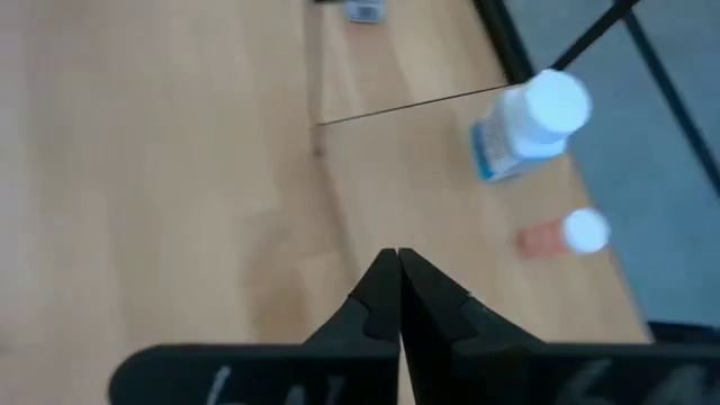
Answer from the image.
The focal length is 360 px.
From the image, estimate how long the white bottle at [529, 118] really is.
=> 8.3 cm.
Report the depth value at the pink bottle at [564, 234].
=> 21.8 cm.
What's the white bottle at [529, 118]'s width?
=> 5.0 cm.
